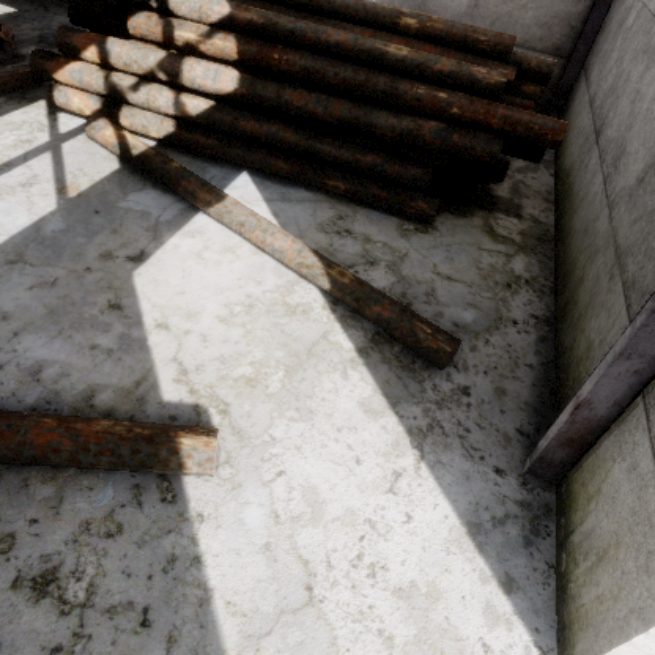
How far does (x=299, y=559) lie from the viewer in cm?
330

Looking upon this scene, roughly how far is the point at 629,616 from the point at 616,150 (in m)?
4.39

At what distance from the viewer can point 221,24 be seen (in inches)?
235

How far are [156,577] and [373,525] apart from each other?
1405 mm

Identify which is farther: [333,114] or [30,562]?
[333,114]

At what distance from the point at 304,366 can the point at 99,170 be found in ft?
12.7

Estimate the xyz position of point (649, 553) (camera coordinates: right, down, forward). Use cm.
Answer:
(157, 109, 257)

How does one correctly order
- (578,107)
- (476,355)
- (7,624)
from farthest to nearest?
(578,107)
(476,355)
(7,624)

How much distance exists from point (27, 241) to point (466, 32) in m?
5.44

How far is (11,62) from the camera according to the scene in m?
7.99

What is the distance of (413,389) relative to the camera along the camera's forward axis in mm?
4407

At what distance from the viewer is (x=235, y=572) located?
126 inches

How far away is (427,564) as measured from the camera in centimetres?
341

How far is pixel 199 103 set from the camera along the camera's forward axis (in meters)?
6.25

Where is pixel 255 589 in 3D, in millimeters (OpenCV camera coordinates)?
(-432, 1560, 3147)

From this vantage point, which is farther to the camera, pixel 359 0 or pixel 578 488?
pixel 359 0

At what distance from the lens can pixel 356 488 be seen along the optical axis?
3694 mm

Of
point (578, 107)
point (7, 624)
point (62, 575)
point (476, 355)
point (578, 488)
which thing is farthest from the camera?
point (578, 107)

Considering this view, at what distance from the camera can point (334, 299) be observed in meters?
5.06

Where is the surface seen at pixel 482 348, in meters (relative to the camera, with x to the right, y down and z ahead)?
(1.49, 0.19, 4.89)

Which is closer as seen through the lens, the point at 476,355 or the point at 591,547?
the point at 591,547

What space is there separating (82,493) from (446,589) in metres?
2.42

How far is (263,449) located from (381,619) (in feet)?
4.35
